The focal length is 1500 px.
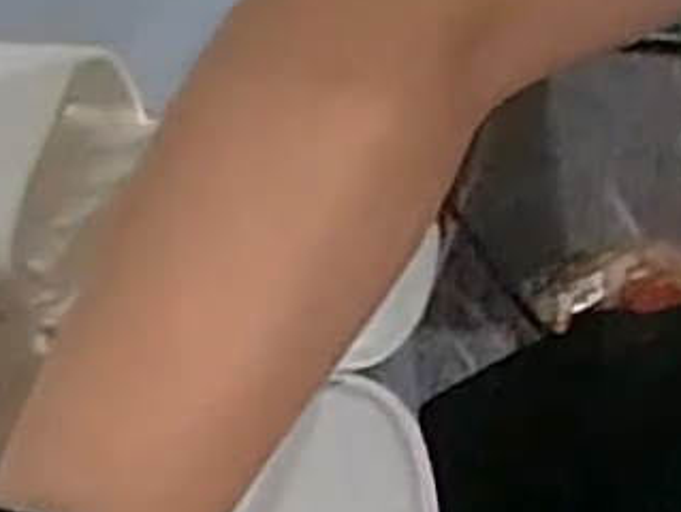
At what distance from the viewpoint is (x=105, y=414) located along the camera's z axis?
31.3 cm

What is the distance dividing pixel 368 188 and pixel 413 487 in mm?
123

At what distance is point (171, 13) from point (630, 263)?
0.280m

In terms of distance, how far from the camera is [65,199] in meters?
0.476

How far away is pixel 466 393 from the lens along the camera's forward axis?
0.629 m

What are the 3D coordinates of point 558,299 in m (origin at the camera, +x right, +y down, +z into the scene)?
(0.114, 0.023, 0.799)

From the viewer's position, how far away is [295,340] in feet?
1.086

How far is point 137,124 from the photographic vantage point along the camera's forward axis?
50.0 centimetres

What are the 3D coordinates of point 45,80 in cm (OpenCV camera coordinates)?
(-8.8, -5.3, 44.4)

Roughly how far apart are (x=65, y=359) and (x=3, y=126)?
5.25 inches

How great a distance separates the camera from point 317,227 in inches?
13.00

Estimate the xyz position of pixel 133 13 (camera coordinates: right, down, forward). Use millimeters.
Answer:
(-109, -128, 786)

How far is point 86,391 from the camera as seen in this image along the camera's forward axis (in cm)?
31.4

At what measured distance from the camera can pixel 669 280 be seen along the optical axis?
0.817 m

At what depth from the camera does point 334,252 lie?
0.333m
